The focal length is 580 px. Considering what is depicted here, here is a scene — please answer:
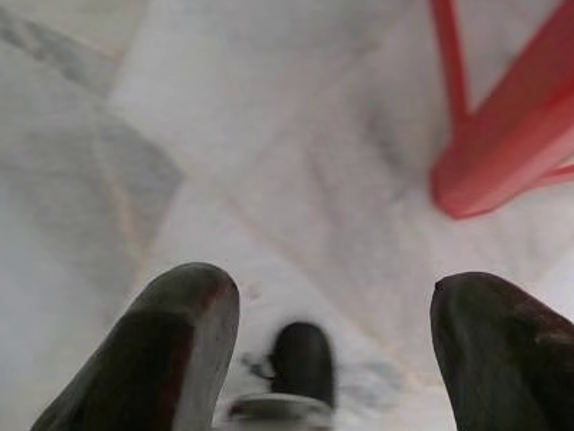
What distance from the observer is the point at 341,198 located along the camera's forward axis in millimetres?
653

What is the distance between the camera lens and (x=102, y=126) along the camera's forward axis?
69.2 centimetres

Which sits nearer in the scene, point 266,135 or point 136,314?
point 136,314

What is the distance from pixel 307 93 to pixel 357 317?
26.2 cm

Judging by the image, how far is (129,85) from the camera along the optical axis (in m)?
0.695

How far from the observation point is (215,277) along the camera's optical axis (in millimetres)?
97

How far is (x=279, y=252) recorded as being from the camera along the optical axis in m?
0.653

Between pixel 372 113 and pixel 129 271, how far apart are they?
1.095 ft

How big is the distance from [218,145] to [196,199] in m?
0.068

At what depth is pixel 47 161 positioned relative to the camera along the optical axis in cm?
69.5

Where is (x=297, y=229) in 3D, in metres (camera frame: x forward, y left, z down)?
(0.654, -0.011, 0.017)

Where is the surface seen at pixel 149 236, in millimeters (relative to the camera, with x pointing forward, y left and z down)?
(671, 160, 26)

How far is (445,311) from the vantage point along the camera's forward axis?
95 mm

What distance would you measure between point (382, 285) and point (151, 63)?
1.233ft

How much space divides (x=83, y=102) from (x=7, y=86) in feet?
0.347

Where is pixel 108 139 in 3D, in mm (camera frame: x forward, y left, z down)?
(689, 211, -88)

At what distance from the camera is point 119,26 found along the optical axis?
70.8 centimetres

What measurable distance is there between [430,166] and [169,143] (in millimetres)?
301

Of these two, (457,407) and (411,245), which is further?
(411,245)

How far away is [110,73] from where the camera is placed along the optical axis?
70.0 cm
